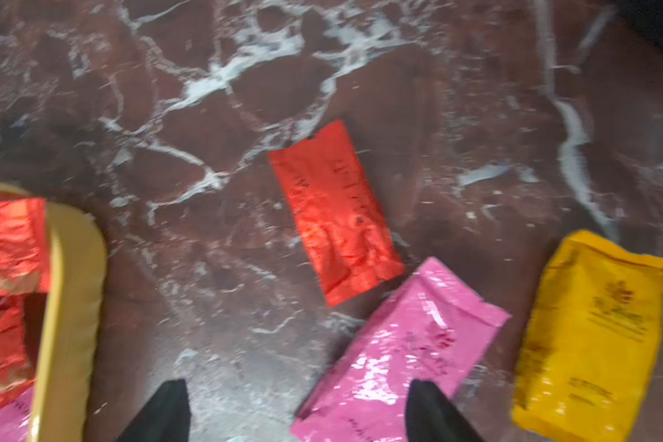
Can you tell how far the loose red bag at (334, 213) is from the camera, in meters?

The loose red bag at (334, 213) sits about 0.237 meters away.

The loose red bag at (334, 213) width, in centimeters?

5.4 centimeters, roughly.

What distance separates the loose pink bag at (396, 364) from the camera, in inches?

Roughly 8.4 inches from the viewpoint.

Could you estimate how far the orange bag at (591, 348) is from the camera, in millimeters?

Roughly 205 millimeters from the viewpoint.

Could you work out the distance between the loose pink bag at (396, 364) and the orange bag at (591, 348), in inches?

Around 4.1 inches.

